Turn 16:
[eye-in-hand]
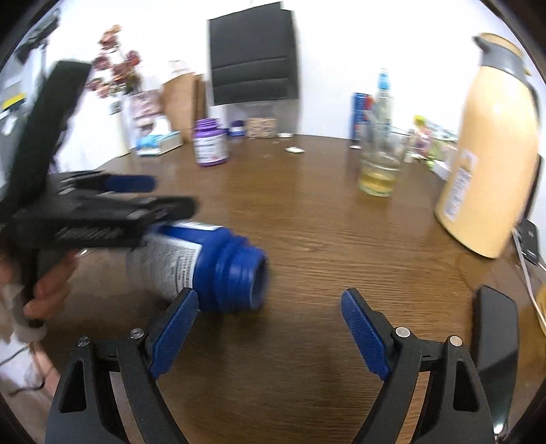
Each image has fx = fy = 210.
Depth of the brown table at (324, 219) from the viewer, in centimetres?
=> 24.6
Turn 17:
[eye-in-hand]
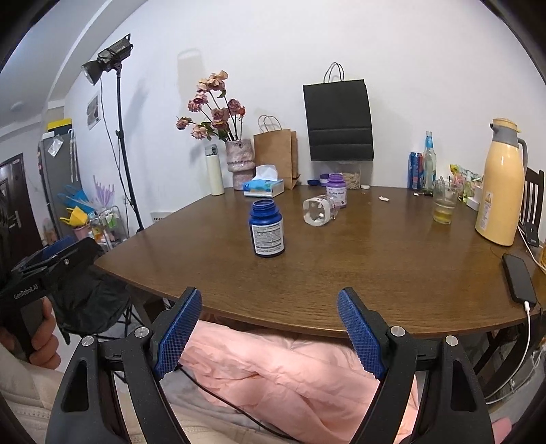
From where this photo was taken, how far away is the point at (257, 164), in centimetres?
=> 93.7
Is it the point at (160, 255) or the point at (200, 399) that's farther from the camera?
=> point at (160, 255)
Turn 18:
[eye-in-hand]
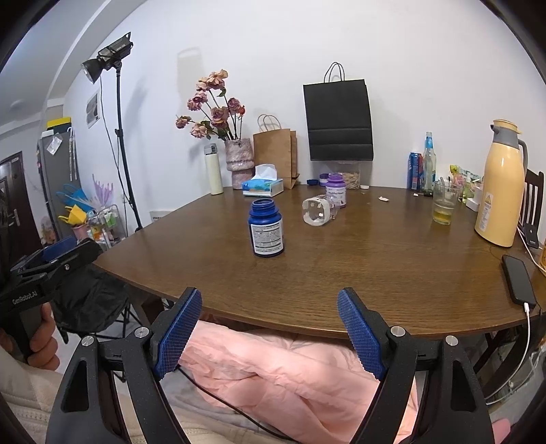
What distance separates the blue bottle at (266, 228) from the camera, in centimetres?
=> 35.9
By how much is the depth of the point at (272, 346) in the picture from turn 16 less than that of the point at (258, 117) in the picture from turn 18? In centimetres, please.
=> 74.7
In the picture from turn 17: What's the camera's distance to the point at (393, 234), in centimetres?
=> 40.5
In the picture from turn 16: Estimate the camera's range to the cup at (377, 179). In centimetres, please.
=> 28.6
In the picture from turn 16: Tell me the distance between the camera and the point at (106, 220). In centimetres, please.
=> 8.2
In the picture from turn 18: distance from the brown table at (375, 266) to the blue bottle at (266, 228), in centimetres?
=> 19.8
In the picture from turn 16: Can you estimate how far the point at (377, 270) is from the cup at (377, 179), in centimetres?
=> 17.3
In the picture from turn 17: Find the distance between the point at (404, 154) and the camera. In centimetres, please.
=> 71.5
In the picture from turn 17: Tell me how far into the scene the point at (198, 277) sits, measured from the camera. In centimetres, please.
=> 34.5
